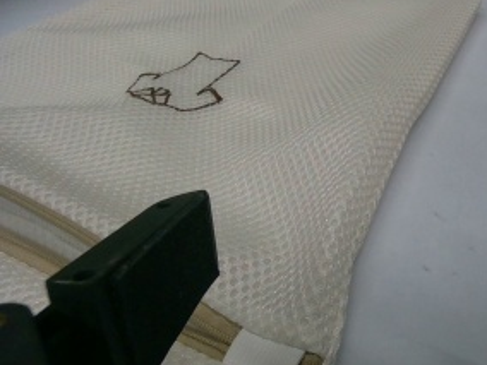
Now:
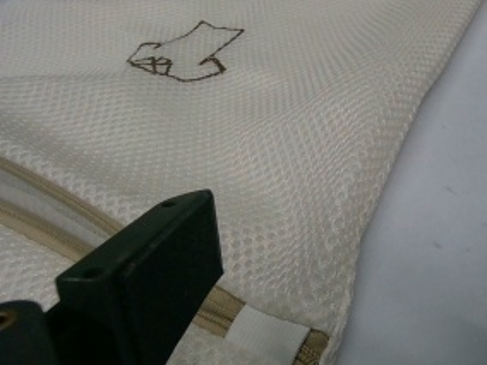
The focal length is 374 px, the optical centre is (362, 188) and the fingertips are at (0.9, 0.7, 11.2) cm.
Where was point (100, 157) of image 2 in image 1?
[101, 185]
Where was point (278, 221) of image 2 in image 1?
[274, 247]
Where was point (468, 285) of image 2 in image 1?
[457, 307]
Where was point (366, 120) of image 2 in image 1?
[357, 149]
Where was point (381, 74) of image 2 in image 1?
[371, 105]
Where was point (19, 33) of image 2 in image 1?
[21, 64]
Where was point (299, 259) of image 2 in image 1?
[294, 284]
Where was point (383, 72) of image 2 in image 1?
[373, 103]
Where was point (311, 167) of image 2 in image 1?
[305, 194]
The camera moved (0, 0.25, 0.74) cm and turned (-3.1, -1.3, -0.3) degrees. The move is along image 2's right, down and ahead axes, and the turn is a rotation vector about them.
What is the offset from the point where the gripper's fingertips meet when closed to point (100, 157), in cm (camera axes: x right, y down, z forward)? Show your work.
In image 1: (101, 185)
Lens distortion: small
With the camera's turn undone = (101, 185) rotated by (3.1, 1.3, 0.3) degrees = (113, 164)
Parallax in x = 113 − 100 = 13 px
Pixels from centre = 113 − 362 = -249 px
Depth = (focal length × move right − pixels from centre × move ahead) ÷ parallax = (374 × 0 − (-249) × 0.74) ÷ 13 = (0 − (-184.26)) ÷ 13 = 184.26 ÷ 13 = 14.2 cm
Right of the camera ≈ -10.1 cm
Down from the camera ≈ -1.2 cm
Offset = (right, down, depth) − fingertips = (-10.1, -1.2, 14.2) − (0.9, 0.7, 11.2) = (-11.0, -1.9, 3.0) cm
Between the fingers? no
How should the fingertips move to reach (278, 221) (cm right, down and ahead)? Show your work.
In image 1: (274, 247)
Lens distortion: small
With the camera's turn undone = (274, 247) rotated by (3.1, 1.3, 0.3) degrees = (283, 226)
Parallax in x = 283 − 278 = 5 px, too small to triangulate
Depth ≈ 13.3 cm
Right of the camera = (x − centre x) × depth ÷ focal length = (278 − 362) × 13.3 ÷ 374 = -3.0 cm
Down from the camera = (y − centre y) × depth ÷ focal length = (221 − 188) × 13.3 ÷ 374 = 1.2 cm
Offset = (right, down, depth) − fingertips = (-3.0, 1.2, 13.3) − (0.9, 0.7, 11.2) = (-3.9, 0.5, 2.1) cm
Between the fingers? no
